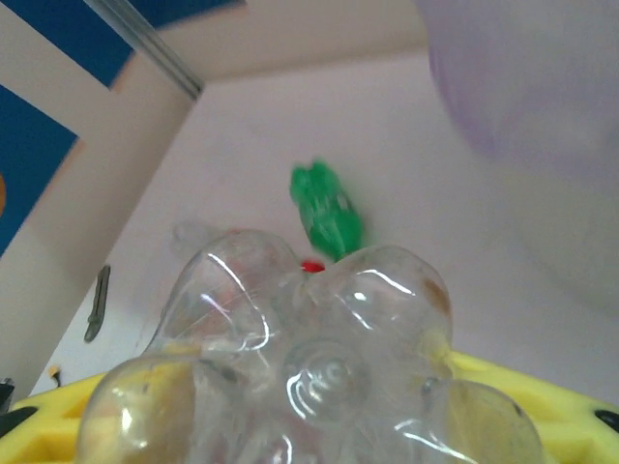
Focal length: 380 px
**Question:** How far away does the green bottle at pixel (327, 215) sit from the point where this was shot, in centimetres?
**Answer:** Its depth is about 39.7 centimetres.

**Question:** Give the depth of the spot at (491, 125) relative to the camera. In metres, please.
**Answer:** Around 0.140 metres.

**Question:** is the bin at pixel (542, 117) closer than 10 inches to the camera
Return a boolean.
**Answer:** True

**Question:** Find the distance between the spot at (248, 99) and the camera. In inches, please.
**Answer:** 27.3 inches or so.

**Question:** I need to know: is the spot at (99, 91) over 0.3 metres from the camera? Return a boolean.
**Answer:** True

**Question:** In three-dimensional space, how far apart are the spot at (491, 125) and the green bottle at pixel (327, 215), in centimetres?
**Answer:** Estimated: 26.3 centimetres.

